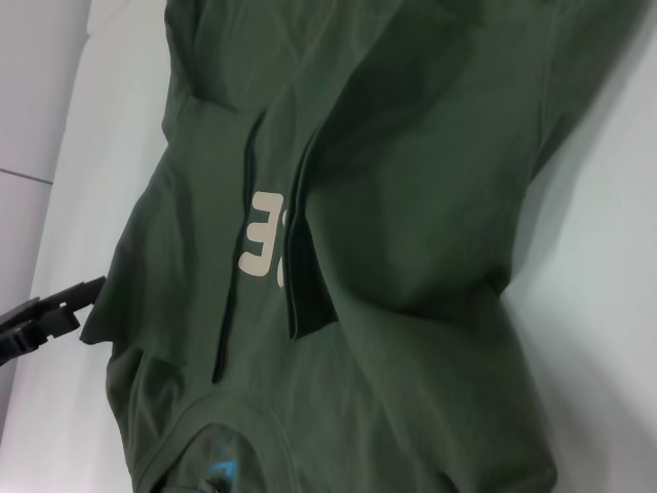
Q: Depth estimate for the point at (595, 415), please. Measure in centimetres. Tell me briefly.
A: 20.8 cm or so.
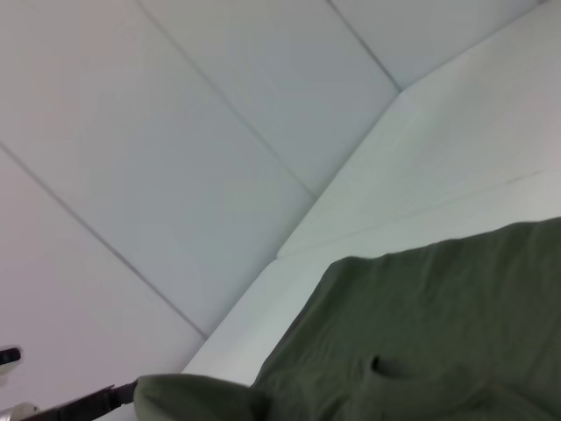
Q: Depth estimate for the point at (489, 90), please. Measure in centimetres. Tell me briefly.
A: 86.3 cm or so.
